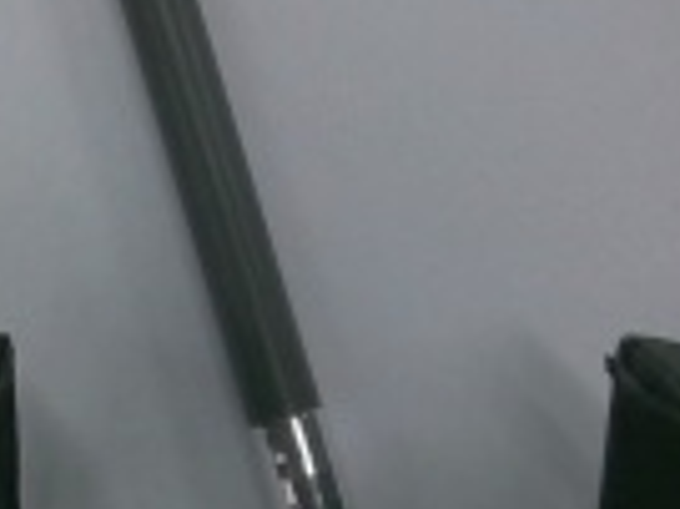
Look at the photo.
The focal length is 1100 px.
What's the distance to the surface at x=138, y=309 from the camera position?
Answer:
It's roughly 11.1 centimetres from the lens.
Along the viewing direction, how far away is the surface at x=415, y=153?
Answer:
Somewhere near 11.7 centimetres.
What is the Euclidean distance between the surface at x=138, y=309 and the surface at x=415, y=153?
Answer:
Around 3.3 centimetres.
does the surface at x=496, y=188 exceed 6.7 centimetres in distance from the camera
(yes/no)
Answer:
Yes
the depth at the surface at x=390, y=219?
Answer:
It's about 11.6 centimetres away.
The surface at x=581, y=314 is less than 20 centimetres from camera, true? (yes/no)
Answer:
Yes
